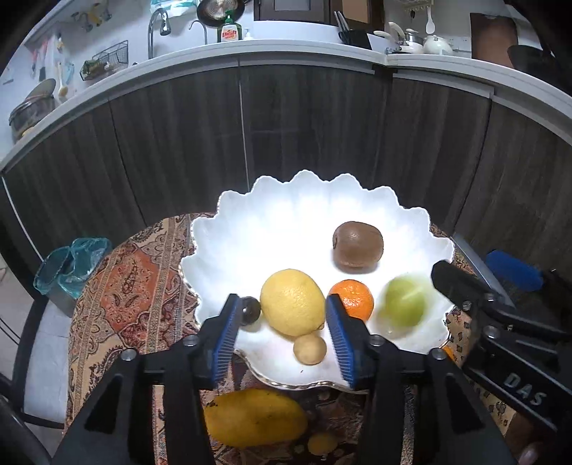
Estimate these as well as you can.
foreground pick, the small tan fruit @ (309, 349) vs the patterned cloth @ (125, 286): the small tan fruit
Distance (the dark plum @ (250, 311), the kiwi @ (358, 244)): 131 millimetres
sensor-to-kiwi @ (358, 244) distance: 229 millimetres
